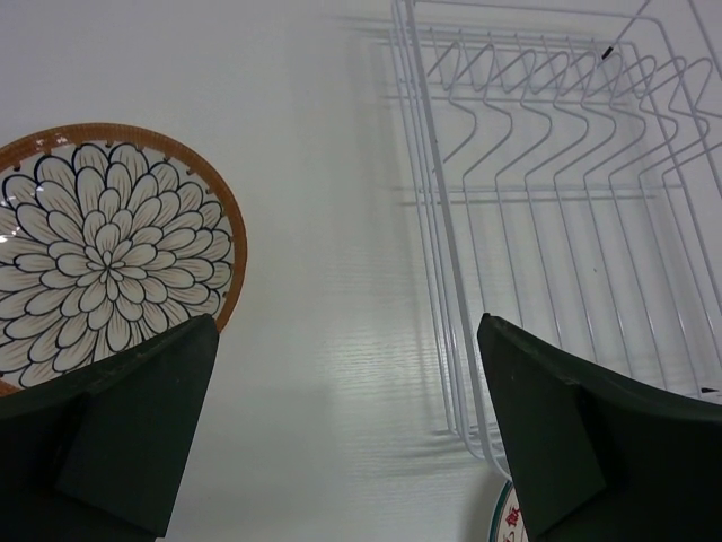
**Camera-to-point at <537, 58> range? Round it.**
approximately 47 centimeters

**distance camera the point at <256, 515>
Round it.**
approximately 30 centimeters

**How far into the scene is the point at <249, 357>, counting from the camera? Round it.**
approximately 33 centimeters

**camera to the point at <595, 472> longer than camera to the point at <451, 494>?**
no

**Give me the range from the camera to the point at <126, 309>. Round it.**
approximately 32 centimeters

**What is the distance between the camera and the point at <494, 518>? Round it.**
approximately 32 centimeters

